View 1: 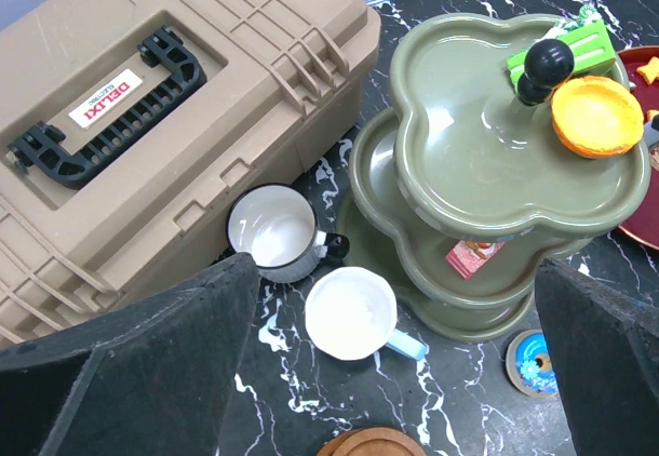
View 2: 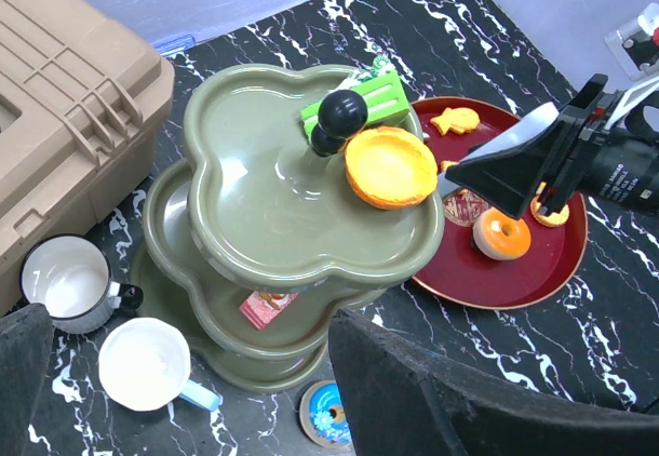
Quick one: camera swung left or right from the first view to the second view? right
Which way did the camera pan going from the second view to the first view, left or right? left
